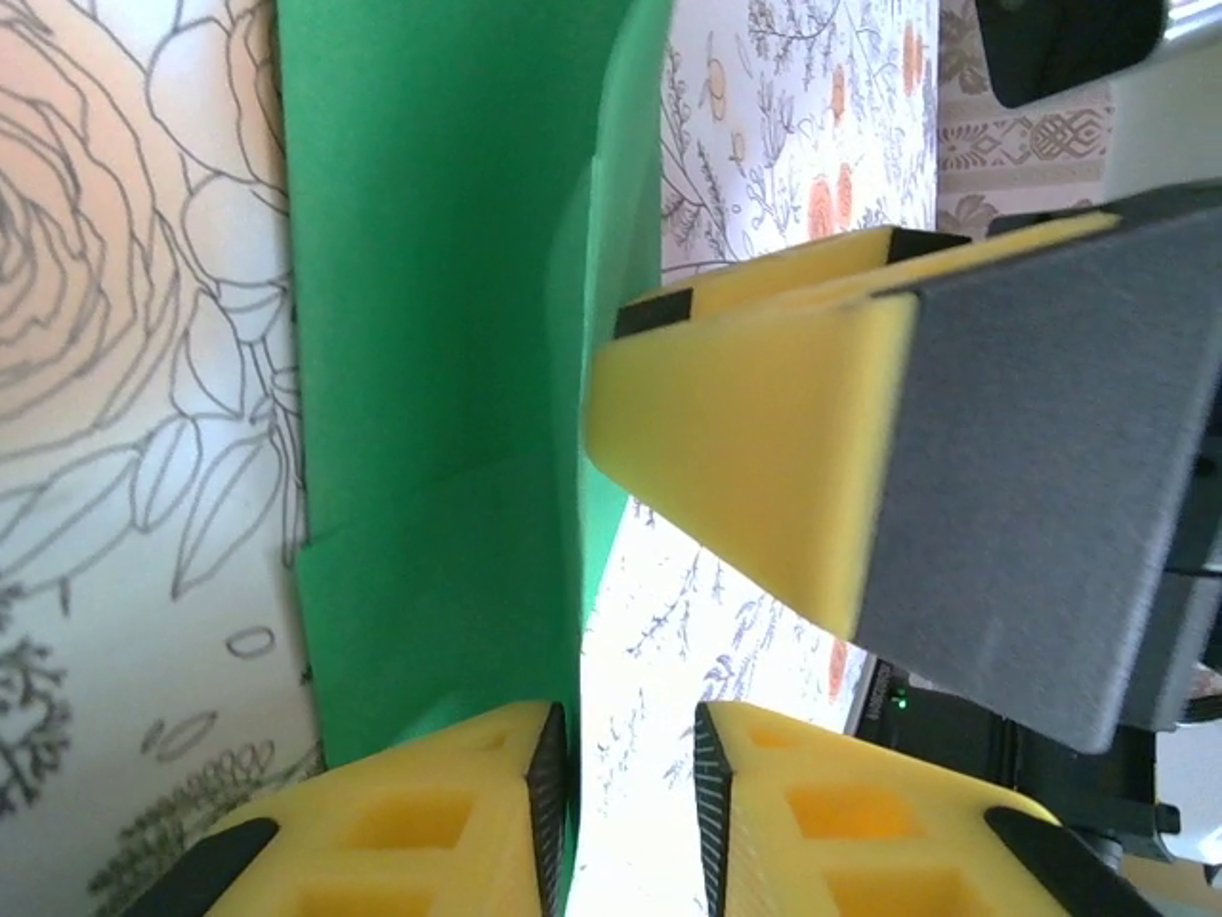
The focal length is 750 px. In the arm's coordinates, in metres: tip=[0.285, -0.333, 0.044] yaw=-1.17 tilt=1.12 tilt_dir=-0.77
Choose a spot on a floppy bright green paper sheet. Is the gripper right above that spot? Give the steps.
Floppy bright green paper sheet: at (472, 138)
Spot straight below the gripper: (477, 697)
Gap right in the picture ≈ 0.000 m
Gap up in the picture ≈ 0.076 m
Picture right, in the arm's axes = (cos(yaw), sin(yaw)) = (cos(-1.17), sin(-1.17)) = (0.390, -0.921)
Picture up, in the arm's axes = (-sin(yaw), cos(yaw)) = (0.921, 0.390)
Move = gap right × picture right + gap up × picture up = 0.000 × (0.390, -0.921) + 0.076 × (0.921, 0.390) = (0.070, 0.030) m
Target = tip + move = (0.285, -0.333) + (0.070, 0.030) = (0.355, -0.303) m
Length of the move = √(0.070² + 0.030²) = 0.076 m
Lined up (within 0.02 m)? 0.076 ≥ 0.02, so no
